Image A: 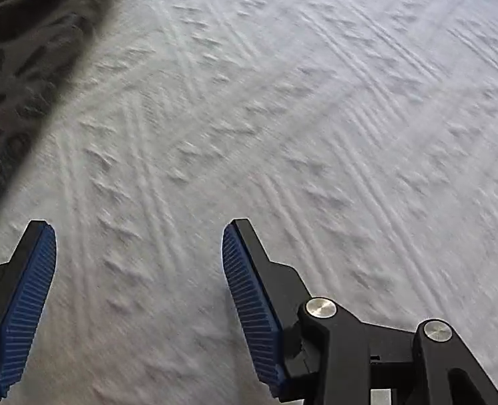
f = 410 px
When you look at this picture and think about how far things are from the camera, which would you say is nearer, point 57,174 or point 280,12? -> Point 57,174 is the nearer one.
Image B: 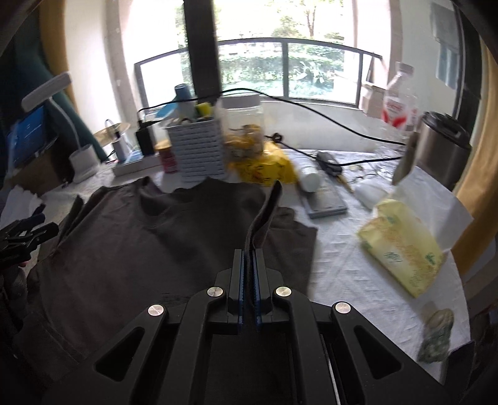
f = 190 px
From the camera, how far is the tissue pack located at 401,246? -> The depth is 161 millimetres.
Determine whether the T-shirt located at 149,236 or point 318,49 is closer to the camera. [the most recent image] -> The closer one is the T-shirt located at 149,236.
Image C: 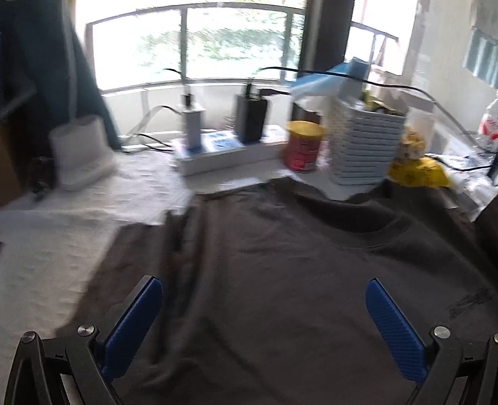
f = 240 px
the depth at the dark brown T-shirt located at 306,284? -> 199 millimetres from the camera.
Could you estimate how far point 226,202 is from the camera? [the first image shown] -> Looks like 148 millimetres.
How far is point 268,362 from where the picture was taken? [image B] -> It's roughly 122 millimetres from the lens.
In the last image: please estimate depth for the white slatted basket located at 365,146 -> Around 286 millimetres.
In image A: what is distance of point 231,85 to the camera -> Maybe 178 millimetres.
